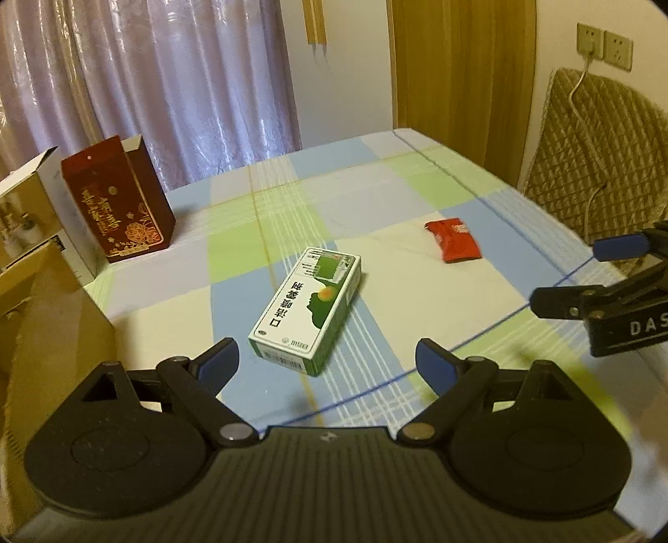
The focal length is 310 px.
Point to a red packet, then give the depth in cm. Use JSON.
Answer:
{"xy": [453, 245], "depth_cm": 30.6}

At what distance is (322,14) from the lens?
662 millimetres

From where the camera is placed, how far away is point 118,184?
298 millimetres

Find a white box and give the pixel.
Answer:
(46, 209)

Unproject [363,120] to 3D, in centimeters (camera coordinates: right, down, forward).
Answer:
(9.3, -36.6, 72.4)

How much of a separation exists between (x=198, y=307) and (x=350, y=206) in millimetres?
225

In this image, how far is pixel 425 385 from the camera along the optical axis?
21.1cm

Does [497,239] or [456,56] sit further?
[456,56]

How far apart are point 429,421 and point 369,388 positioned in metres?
0.16

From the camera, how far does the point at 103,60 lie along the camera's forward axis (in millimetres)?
786

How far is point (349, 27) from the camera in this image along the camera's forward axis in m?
0.58

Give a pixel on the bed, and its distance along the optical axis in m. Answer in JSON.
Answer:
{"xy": [418, 293], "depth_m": 0.279}

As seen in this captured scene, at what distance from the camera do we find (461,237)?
0.31 metres

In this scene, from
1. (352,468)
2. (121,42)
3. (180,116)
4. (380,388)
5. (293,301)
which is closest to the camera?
(352,468)

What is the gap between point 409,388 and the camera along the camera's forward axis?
21.1 cm

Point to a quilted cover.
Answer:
(606, 167)

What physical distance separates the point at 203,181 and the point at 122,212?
0.21m

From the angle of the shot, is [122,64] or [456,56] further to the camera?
[122,64]

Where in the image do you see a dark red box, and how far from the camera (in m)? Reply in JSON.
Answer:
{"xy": [119, 201], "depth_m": 0.311}

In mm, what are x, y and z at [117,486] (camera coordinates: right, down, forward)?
(-38, 40, 35)

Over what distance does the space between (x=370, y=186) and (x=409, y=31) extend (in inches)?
14.44

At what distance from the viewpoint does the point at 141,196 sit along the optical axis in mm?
318
